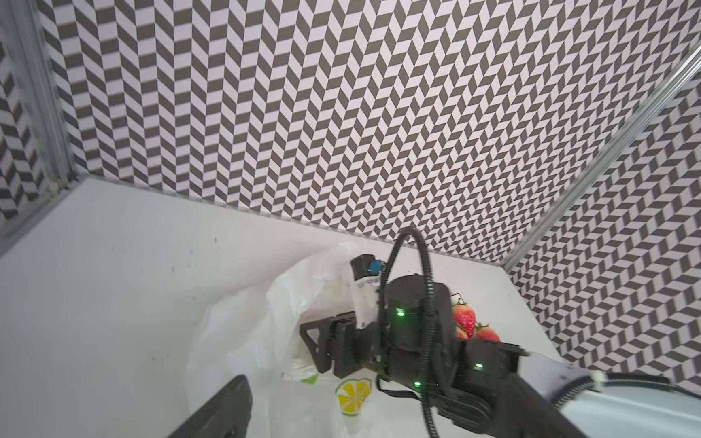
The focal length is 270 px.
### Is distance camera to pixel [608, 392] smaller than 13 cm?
nope

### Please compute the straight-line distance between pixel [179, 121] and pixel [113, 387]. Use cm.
42.7 cm

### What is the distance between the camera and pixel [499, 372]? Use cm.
25.7 cm

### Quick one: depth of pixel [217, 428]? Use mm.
76 mm

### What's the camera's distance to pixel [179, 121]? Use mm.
555 mm

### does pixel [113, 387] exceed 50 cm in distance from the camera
nope

